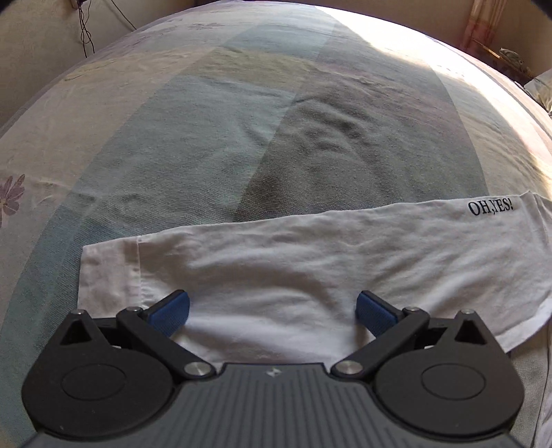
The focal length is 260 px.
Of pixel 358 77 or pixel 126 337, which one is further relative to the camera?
pixel 358 77

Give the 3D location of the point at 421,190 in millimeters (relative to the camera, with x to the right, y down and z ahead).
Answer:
(130, -37, 198)

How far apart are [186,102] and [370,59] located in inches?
13.33

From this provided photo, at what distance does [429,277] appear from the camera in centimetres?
15.2

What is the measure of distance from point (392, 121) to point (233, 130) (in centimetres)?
17.8

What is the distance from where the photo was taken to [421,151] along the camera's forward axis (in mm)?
228

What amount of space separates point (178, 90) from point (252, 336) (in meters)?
0.30

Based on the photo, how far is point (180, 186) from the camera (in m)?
0.19

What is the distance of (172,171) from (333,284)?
6.00 inches

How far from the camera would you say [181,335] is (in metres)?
0.13

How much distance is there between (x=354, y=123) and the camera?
0.24 metres

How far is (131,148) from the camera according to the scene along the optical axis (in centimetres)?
21.6

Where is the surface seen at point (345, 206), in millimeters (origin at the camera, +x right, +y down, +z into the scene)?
(53, -19, 184)

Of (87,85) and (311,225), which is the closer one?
(311,225)

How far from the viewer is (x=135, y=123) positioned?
23.9 cm

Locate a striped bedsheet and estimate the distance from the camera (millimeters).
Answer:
(207, 138), 221 millimeters

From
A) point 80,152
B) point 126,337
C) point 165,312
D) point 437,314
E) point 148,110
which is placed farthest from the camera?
point 148,110

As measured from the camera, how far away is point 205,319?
0.455 ft
